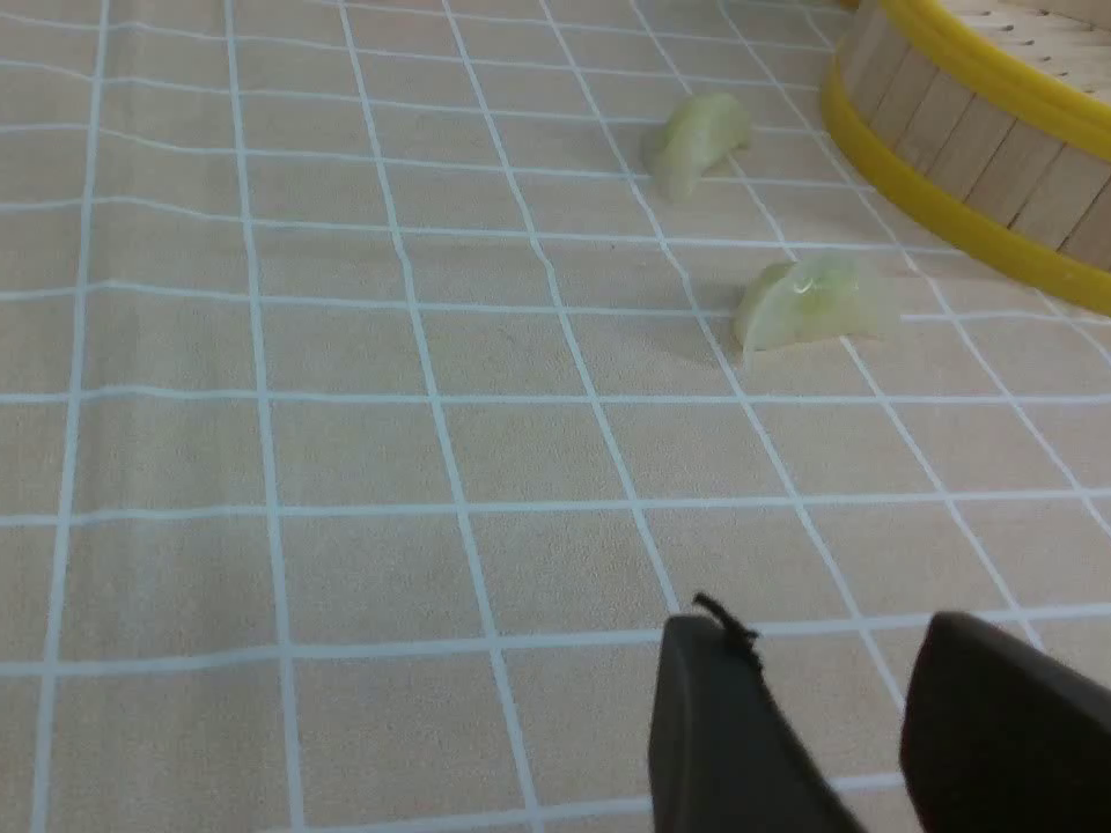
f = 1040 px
For a two-finger grasp, how wide is the green dumplings?
a. 5.9cm
b. 2.8cm
=> b
how far away is the green dumplings from the camera in this shot
a. 78.4cm
b. 42.3cm
=> b
